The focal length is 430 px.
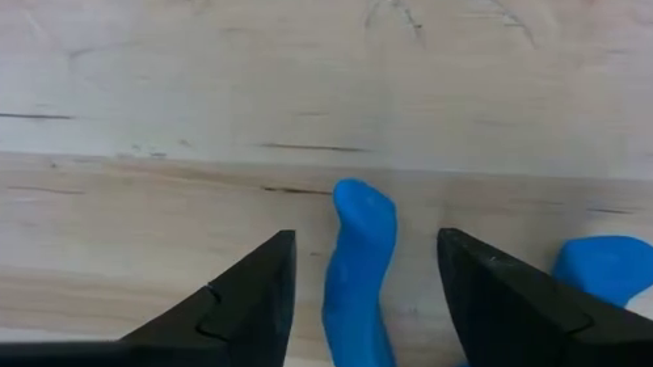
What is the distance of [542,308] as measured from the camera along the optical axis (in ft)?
0.22

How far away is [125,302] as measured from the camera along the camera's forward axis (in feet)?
0.47

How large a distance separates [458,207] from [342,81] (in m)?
0.04

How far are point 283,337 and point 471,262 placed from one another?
0.139ft

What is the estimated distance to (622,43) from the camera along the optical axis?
78 mm

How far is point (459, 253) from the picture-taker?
94 millimetres

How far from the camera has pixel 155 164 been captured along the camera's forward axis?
114 mm

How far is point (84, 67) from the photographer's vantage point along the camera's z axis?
0.340 ft

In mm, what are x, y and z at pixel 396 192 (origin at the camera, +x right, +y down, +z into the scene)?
(17, 2, 103)

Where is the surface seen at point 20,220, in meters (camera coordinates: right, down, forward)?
(-0.095, 0.012, 0.134)

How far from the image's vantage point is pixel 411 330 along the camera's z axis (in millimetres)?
124

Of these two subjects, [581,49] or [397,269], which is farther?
[397,269]

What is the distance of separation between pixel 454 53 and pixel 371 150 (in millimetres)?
28

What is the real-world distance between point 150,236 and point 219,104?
0.164ft

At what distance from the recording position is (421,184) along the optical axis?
10.0 centimetres

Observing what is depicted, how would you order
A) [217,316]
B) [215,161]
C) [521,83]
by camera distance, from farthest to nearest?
[215,161]
[521,83]
[217,316]

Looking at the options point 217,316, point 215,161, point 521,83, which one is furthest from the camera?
point 215,161

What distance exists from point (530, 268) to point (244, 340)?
55mm

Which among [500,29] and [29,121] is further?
[29,121]

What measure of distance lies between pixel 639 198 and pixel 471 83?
0.150 feet

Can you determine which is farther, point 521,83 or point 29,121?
point 29,121

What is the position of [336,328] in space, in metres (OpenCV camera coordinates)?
(0.003, 0.038, 0.112)

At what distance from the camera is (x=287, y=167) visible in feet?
0.35
